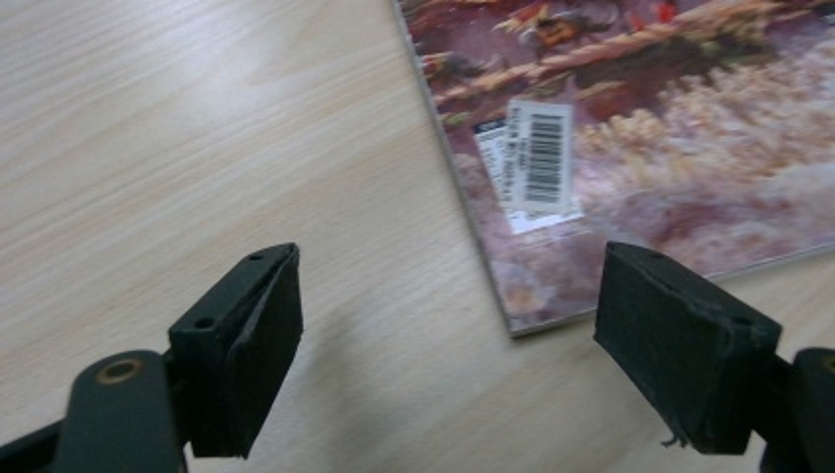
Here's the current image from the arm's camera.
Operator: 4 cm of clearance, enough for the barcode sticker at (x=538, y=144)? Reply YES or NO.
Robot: YES
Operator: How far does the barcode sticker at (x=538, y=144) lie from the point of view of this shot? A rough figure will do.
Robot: 14 cm
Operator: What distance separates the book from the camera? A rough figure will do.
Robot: 14 cm
